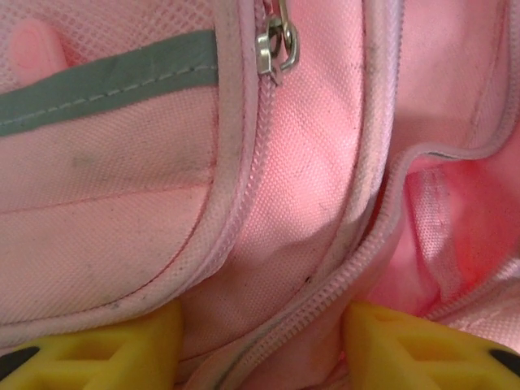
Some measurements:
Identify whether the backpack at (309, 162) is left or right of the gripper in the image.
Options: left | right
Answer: right
